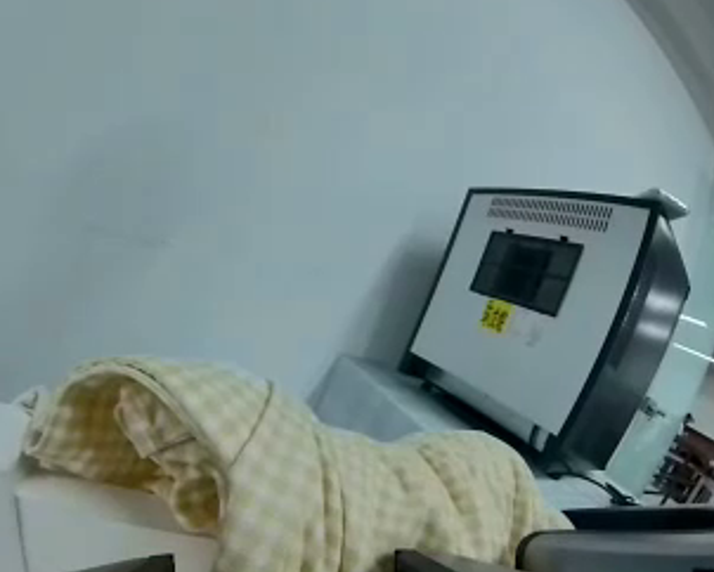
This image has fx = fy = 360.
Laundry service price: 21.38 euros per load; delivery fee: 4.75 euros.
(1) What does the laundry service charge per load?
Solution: The laundry service charges 21.38 euros per load.
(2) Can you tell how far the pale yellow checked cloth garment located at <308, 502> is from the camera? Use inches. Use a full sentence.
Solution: The depth at the pale yellow checked cloth garment located at <308, 502> is 2.8in.
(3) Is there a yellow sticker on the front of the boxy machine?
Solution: Yes, there is.
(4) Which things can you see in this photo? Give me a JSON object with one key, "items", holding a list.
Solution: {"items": ["checked cloth garment", "boxy machine with a dark panel", "yellow sticker", "plain pale wall", "cable", "gripper parts"]}
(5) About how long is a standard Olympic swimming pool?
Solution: An Olympic swimming pool is 50 metres long.
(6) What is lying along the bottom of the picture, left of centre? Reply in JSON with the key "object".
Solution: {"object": "checked cloth garment"}
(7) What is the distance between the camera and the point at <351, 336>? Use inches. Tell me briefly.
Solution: The depth of the point at <351, 336> is 35.8in.
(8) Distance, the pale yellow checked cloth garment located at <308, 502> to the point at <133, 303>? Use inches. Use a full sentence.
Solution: A string stretched from the pale yellow checked cloth garment located at <308, 502> to the point at <133, 303> would measure 31.2in.
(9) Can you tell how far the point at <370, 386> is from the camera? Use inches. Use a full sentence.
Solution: The photo places the point at <370, 386> at a depth of 28.7in.
